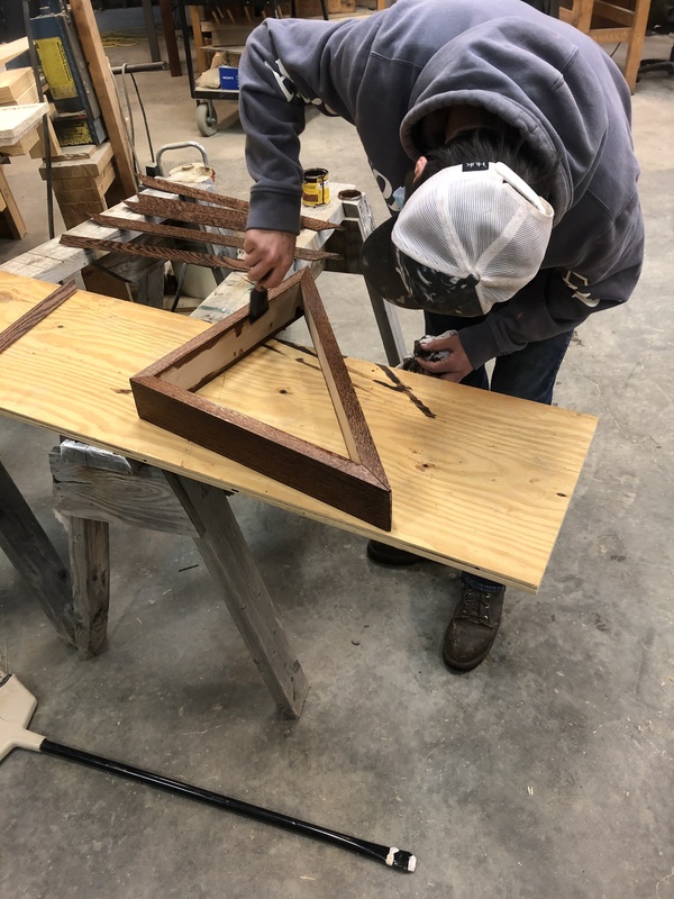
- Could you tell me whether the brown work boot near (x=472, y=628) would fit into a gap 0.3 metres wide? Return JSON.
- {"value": true}
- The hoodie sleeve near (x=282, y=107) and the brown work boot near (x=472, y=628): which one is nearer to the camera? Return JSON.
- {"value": "hoodie sleeve"}
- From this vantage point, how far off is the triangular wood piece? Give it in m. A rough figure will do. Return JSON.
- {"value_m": 1.4}
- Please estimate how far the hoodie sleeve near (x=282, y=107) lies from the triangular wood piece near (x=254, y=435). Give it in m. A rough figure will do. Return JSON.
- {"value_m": 0.7}
